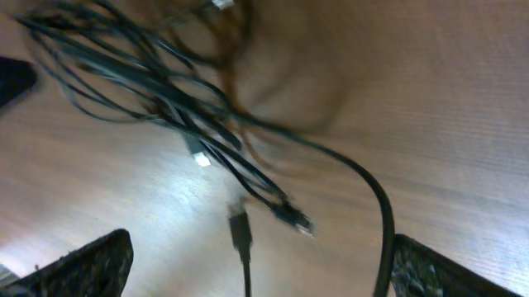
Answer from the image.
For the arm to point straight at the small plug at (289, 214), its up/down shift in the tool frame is 54 mm down.
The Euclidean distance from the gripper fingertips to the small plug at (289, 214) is 103 mm.
